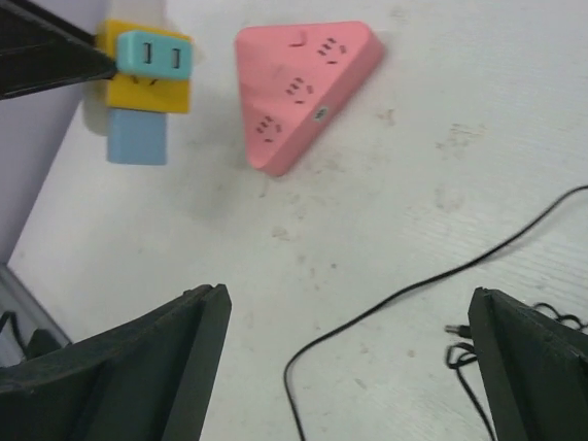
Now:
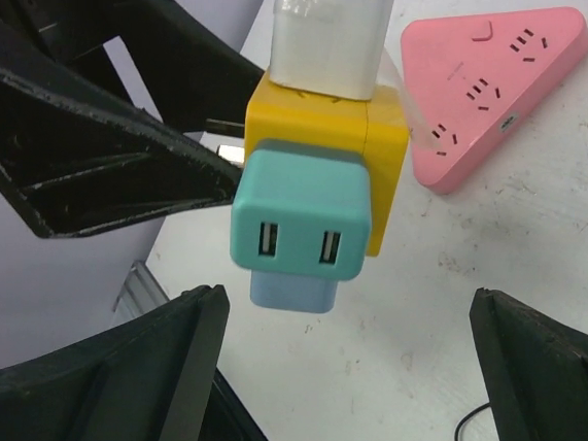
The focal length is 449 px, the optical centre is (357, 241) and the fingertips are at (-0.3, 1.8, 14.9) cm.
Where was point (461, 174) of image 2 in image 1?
[288, 159]
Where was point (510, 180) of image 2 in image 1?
[326, 162]
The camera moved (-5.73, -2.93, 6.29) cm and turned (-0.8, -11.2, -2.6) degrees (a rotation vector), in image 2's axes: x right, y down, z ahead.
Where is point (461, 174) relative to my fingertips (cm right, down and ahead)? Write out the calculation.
In image 1: (288, 159)
Lens distortion: small
With the camera's turn undone = (288, 159) rotated by (0.8, 11.2, 2.6) degrees = (380, 152)
Disparity in x = 380 - 461 = -81 px
Pixels from centre = 380 - 357 = 23 px
Depth = (focal length · move right - pixels from centre · move ahead) / disparity = (449 · (-5.73) - 23 · 6.29) / (-81) = (-2572.77 - 144.67) / (-81) = -2717.44 / (-81) = 33.5 cm
Right of the camera = (x - centre x) · depth / focal length = (461 - 357) · 33.5 / 449 = 7.8 cm
Down from the camera = (y - centre y) · depth / focal length = (174 - 241) · 33.5 / 449 = -5.0 cm
From the fingertips = (right, down, depth) - fingertips = (7.8, -5.0, 33.5) - (-0.3, 1.8, 14.9) = (8.1, -6.8, 18.6) cm
If I closed now, would that point be between the fingertips? no
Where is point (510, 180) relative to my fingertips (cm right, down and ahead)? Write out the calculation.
In image 1: (326, 162)
Lens distortion: small
With the camera's turn undone = (326, 162) rotated by (0.8, 11.2, 2.6) degrees = (418, 156)
Disparity in x = 418 - 510 = -92 px
Pixels from centre = 418 - 357 = 61 px
Depth = (focal length · move right - pixels from centre · move ahead) / disparity = (449 · (-5.73) - 61 · 6.29) / (-92) = (-2572.77 - 383.69) / (-92) = -2956.46 / (-92) = 32.1 cm
Right of the camera = (x - centre x) · depth / focal length = (510 - 357) · 32.1 / 449 = 10.9 cm
Down from the camera = (y - centre y) · depth / focal length = (180 - 241) · 32.1 / 449 = -4.4 cm
From the fingertips = (right, down, depth) - fingertips = (10.9, -4.4, 32.1) - (-0.3, 1.8, 14.9) = (11.2, -6.2, 17.2) cm
If I closed now, would that point be between the fingertips? no
